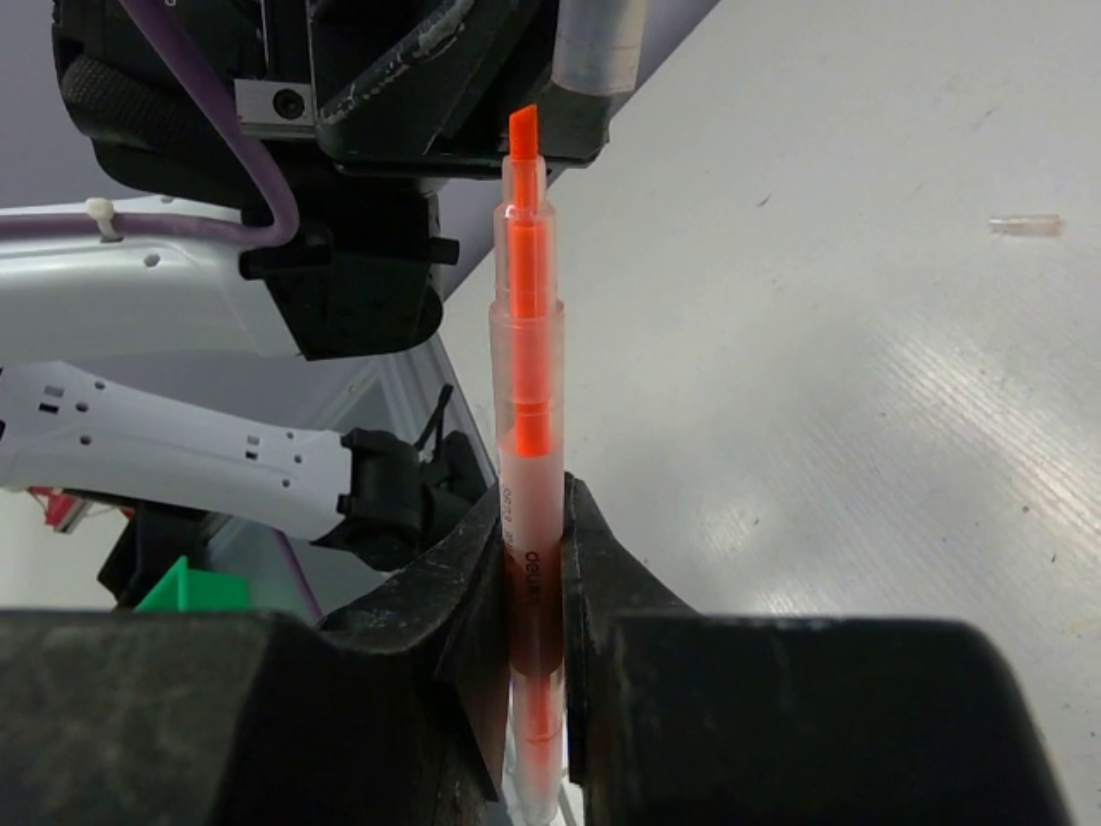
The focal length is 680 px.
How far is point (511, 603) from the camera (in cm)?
9.4
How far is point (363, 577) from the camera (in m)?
0.660
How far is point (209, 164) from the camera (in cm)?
21.3
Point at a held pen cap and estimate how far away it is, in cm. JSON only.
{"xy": [596, 43], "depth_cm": 7.8}
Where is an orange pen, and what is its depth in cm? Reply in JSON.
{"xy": [527, 310], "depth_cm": 8.8}
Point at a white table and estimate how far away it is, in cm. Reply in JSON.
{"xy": [861, 379], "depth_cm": 41.3}
